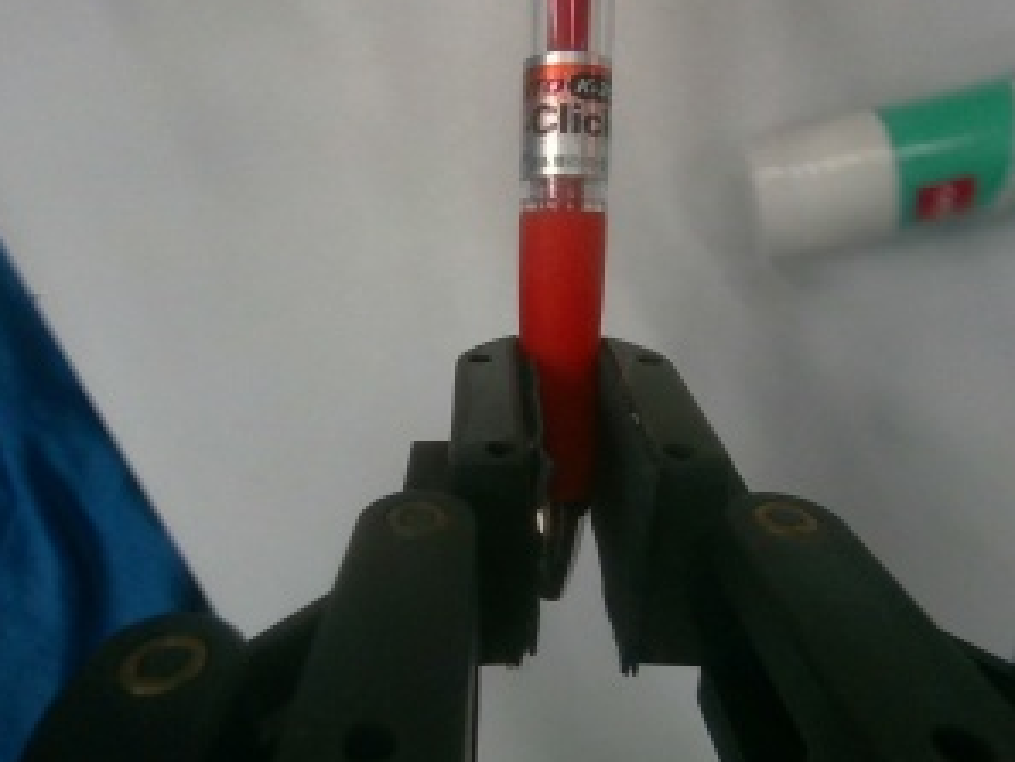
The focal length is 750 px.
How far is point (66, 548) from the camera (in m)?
0.222
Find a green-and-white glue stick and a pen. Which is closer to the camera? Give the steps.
Green-and-white glue stick: at (989, 148), depth ≈ 13.4 cm
Pen: at (569, 66), depth ≈ 8.2 cm
Compare the depths: 8.2 < 13.4
Closer to the camera: pen
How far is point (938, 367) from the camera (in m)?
0.161
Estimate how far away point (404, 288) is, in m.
0.192
